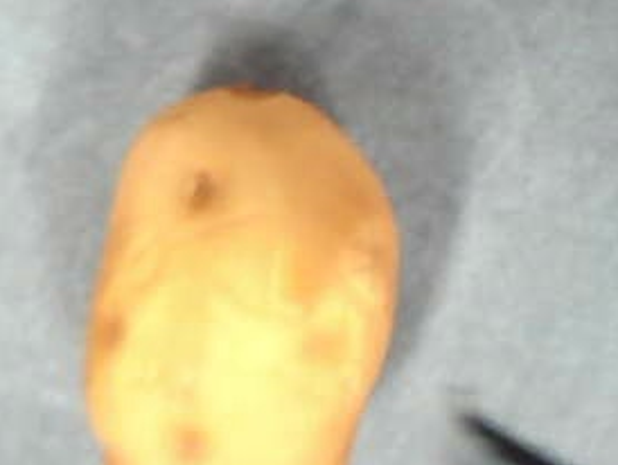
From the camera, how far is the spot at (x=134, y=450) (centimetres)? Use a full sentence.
Relative to the camera, the spot at (x=134, y=450) sits at a depth of 19.4 cm.
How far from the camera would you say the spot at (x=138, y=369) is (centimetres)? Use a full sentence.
The range from the camera to the spot at (x=138, y=369) is 18.9 cm.
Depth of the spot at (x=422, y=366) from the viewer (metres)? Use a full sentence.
The range from the camera to the spot at (x=422, y=366) is 0.243 m.
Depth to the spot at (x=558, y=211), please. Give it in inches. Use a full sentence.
Seen from the camera, the spot at (x=558, y=211) lies at a depth of 9.1 in.
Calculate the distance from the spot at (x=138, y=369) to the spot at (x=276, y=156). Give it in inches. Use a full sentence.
The distance of the spot at (x=138, y=369) from the spot at (x=276, y=156) is about 1.9 in.
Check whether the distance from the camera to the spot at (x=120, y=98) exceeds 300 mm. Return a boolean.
False
